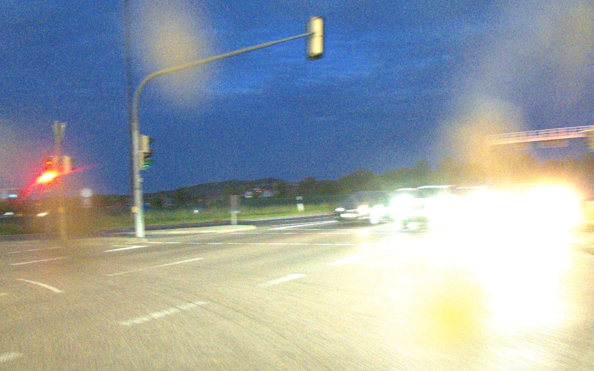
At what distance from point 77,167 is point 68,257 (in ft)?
22.2

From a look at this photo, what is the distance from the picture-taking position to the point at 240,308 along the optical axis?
8.03 metres

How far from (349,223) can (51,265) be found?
52.5 ft

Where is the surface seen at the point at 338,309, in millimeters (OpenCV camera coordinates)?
(545, 1578, 7760)

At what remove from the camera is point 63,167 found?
2082 centimetres

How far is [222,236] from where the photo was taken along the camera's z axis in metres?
20.9

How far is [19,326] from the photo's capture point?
722cm

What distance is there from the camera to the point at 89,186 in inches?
1456

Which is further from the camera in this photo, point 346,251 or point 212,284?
point 346,251

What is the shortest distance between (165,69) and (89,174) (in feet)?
63.3

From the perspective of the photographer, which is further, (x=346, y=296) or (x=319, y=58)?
(x=319, y=58)

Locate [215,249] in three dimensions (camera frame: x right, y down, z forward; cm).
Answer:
(-229, 171, 1631)

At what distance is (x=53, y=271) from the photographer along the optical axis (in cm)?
1255

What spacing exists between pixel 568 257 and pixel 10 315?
10720mm

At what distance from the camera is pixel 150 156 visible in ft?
66.5

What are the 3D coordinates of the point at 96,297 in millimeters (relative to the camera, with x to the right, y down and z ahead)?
(-3188, 1699, 9276)

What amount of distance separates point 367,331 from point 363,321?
445 mm

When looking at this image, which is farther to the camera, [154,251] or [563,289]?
[154,251]

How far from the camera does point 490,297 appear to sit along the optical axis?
821 centimetres

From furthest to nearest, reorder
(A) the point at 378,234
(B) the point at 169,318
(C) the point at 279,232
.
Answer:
(C) the point at 279,232, (A) the point at 378,234, (B) the point at 169,318

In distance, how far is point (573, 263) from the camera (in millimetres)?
11355

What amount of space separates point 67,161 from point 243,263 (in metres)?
10.5

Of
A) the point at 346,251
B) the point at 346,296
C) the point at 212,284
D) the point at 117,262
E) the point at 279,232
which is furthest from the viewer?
the point at 279,232
